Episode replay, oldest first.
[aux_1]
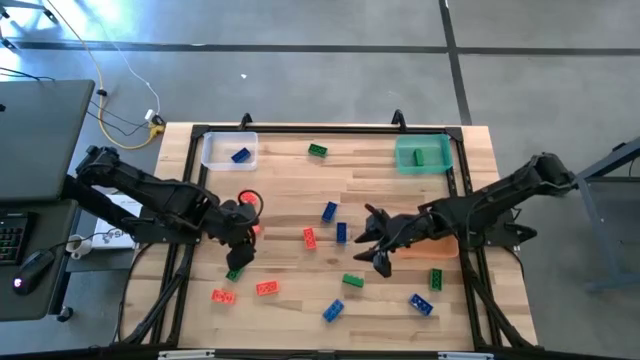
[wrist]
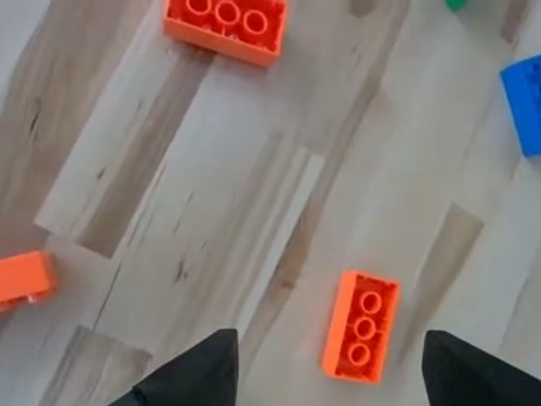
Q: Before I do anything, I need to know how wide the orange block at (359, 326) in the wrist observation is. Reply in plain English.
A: I'd say 3.9 cm.
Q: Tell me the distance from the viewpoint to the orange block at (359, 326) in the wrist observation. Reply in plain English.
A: Roughly 30.1 cm.
